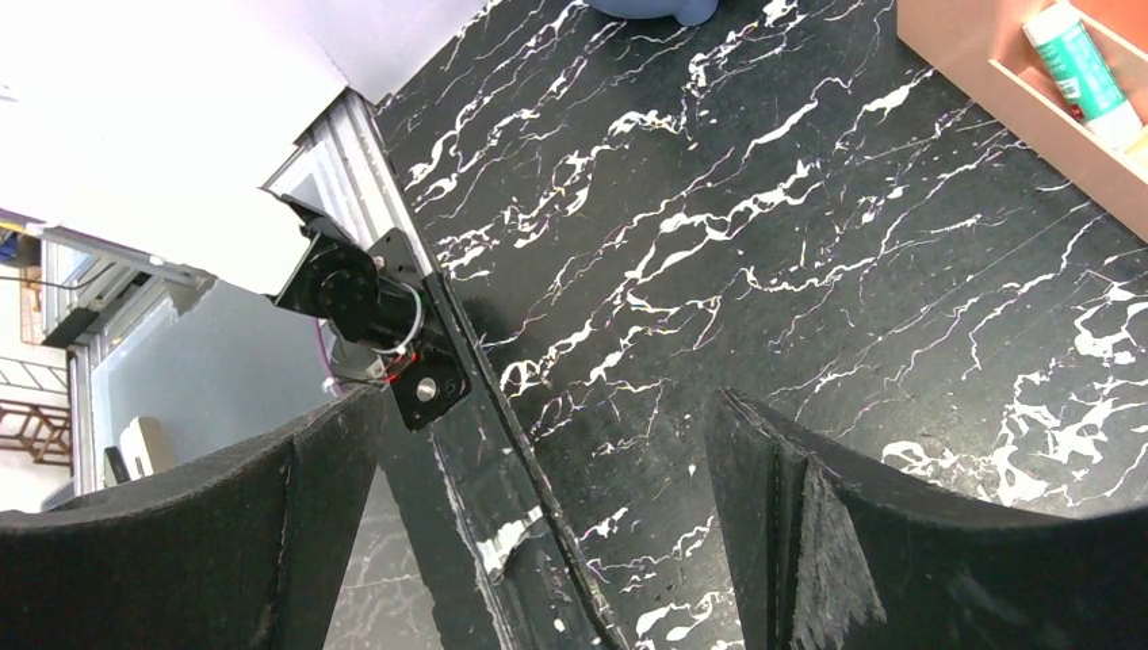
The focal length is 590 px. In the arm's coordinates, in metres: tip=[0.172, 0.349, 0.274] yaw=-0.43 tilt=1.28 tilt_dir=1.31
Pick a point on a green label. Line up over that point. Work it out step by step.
Green label: pixel (1082, 75)
Spot straight below the gripper: (760, 484)
Error right in the picture: about 0.194 m
Error up in the picture: about 0.182 m
Picture right, in the arm's axes = (cos(yaw), sin(yaw)) = (cos(-0.43), sin(-0.43)) = (0.909, -0.417)
Picture up, in the arm's axes = (-sin(yaw), cos(yaw)) = (0.417, 0.909)
Move = error right * picture right + error up * picture up = 0.194 * (0.909, -0.417) + 0.182 * (0.417, 0.909) = (0.252, 0.085) m
Goal = tip + move = (0.172, 0.349) + (0.252, 0.085) = (0.424, 0.434) m
Length of the move = sqrt(0.252^2 + 0.085^2) = 0.266 m
Lined up to begin with (within 0.02 m)? 0.266 >= 0.02, so no
